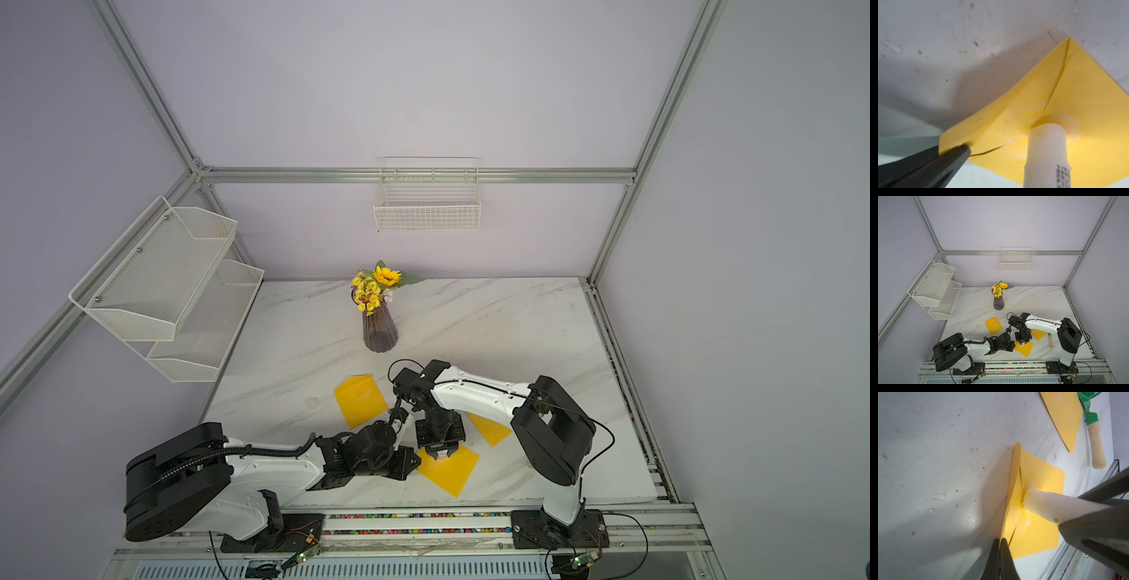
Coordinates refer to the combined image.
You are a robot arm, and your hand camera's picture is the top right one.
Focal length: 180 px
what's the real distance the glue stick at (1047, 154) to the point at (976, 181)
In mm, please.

92 millimeters

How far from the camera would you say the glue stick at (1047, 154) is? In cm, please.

9.1 centimeters

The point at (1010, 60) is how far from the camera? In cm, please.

9.2 centimeters

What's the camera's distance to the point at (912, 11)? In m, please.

0.089 meters

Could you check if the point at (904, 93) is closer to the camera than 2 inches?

No

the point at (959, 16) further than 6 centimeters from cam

Yes

